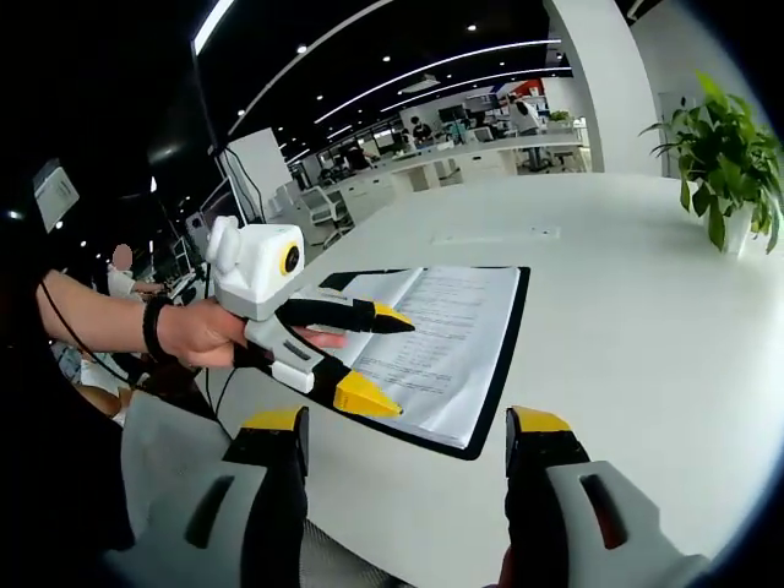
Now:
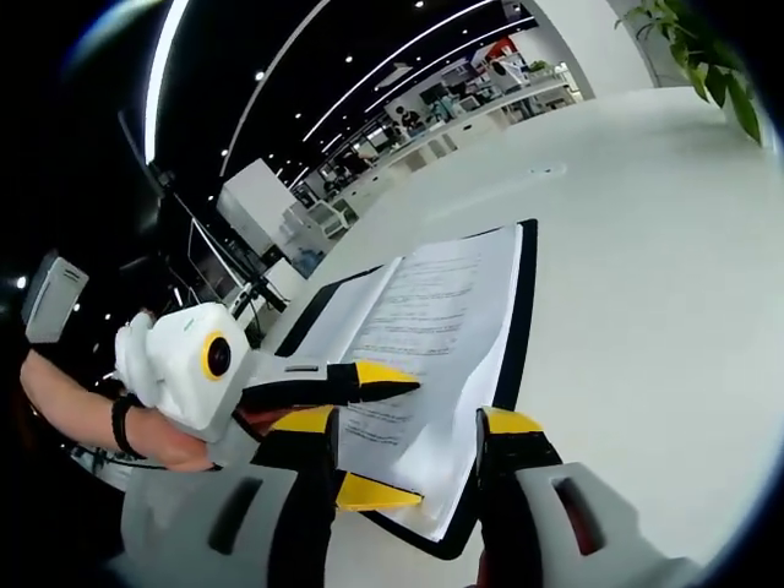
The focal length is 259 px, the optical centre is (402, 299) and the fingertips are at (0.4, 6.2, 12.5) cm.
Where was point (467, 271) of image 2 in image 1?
[477, 291]
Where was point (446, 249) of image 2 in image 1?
[460, 271]
